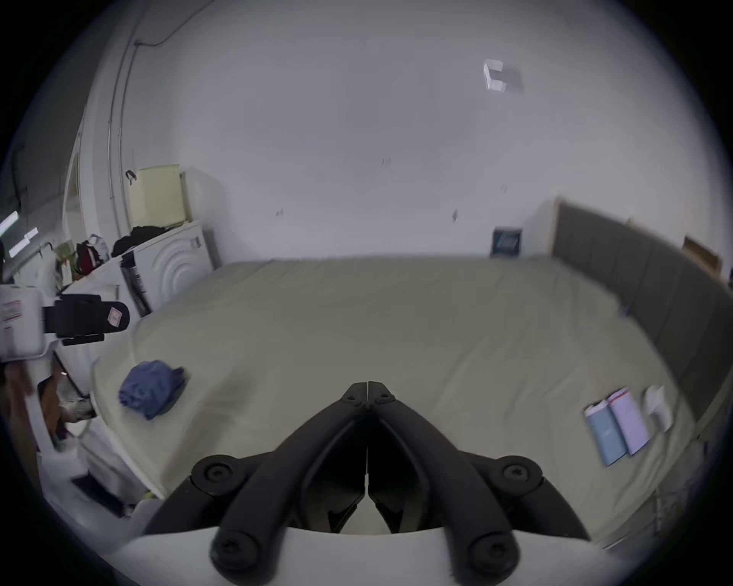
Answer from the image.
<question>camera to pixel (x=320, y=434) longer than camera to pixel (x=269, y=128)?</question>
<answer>nope</answer>
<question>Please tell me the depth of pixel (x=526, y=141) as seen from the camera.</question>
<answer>74.3 cm</answer>
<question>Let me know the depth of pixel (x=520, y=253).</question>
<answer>100.6 cm</answer>
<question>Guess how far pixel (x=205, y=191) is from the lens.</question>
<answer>122.0 cm</answer>
